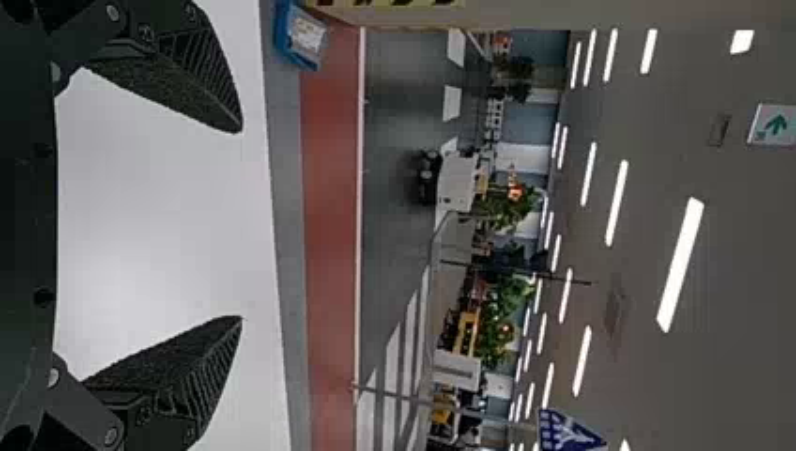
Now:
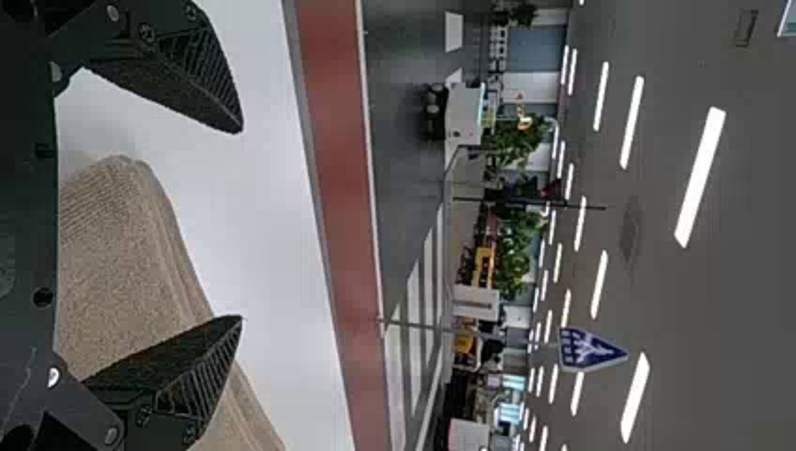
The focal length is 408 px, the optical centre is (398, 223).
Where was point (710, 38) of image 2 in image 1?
[689, 134]
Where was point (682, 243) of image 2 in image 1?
[664, 326]
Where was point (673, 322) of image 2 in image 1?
[655, 409]
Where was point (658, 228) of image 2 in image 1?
[641, 308]
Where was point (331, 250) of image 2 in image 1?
[310, 311]
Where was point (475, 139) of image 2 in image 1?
[465, 207]
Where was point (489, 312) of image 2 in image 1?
[469, 381]
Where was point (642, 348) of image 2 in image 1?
[625, 435]
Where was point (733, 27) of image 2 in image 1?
[708, 127]
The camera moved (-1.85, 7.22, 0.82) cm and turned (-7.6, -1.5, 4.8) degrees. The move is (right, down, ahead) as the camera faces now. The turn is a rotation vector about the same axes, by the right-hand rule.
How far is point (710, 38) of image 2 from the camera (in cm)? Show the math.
Match in image 1: (689, 134)
Lens distortion: small
Corrected for the turn = (689, 134) rotated by (7.6, 1.5, -4.8) degrees = (707, 46)
Shift in y = 46 - 38 = 8 px, too small to triangulate
Depth ≈ 362.6 cm
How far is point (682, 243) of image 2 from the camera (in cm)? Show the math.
Match in image 1: (664, 326)
Lens distortion: small
Corrected for the turn = (664, 326) rotated by (7.6, 1.5, -4.8) degrees = (679, 249)
Shift in y = 249 - 243 = 6 px, too small to triangulate
Depth ≈ 377.9 cm
